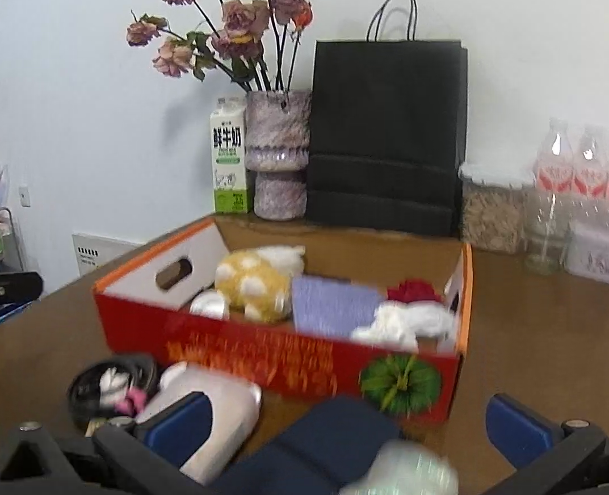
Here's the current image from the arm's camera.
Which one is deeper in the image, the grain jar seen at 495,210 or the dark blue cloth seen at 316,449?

The grain jar, I'd say.

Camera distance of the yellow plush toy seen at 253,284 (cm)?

Roughly 41.4 cm.

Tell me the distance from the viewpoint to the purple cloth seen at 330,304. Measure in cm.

Close to 40.6 cm.

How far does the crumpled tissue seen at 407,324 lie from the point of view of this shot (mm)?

Approximately 360 mm.

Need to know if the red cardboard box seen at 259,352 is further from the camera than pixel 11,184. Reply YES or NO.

NO

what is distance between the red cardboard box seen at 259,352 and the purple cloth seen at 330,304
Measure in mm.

approx 116 mm

